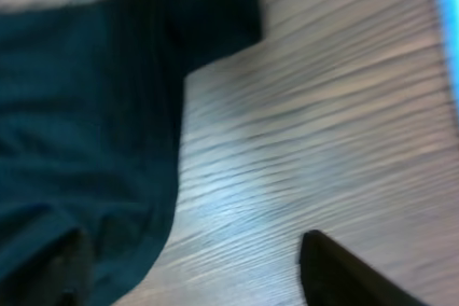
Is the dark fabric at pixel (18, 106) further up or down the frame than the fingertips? up
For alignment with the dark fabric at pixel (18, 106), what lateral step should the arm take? left 4 inches
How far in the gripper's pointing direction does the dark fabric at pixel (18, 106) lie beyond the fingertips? 4 inches
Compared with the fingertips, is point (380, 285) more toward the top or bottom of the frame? bottom
